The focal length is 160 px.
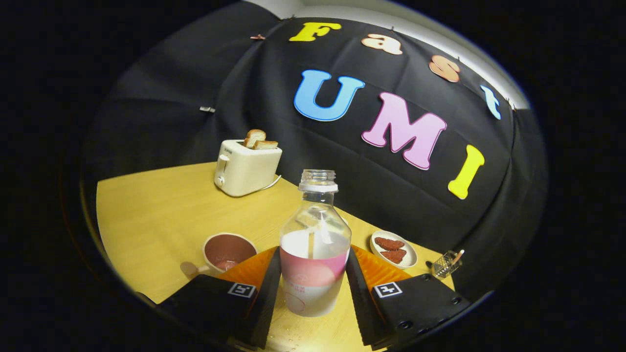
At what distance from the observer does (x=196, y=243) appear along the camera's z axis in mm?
227

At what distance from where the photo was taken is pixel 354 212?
72.5 cm

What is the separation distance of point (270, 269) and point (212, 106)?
1163 mm

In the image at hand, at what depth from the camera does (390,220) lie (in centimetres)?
68.3

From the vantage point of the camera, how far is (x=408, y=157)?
1.985 ft

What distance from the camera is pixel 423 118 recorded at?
54.5 cm

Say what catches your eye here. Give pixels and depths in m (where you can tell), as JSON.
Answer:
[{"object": "small clear holder", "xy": [445, 264]}, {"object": "oval white dish", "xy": [393, 249], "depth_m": 0.431}, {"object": "bottle", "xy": [316, 244], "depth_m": 0.103}, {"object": "cream toaster", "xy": [244, 168], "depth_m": 0.419}, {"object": "yellow wooden table", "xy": [156, 220]}, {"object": "brown-pink cup", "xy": [228, 251], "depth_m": 0.186}]

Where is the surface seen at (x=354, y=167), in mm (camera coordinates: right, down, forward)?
(159, -72, 684)

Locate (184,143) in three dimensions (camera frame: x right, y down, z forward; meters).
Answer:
(-0.879, -0.298, 0.752)

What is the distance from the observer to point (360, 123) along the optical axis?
636mm

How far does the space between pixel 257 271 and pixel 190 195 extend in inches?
16.83

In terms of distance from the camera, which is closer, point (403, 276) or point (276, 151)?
point (403, 276)

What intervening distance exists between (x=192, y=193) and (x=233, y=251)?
12.85 inches

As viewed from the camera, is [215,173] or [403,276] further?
[215,173]

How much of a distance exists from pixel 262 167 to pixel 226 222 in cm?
23.4

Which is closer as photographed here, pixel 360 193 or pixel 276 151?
pixel 276 151

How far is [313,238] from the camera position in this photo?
0.344ft

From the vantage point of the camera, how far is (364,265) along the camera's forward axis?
104 millimetres
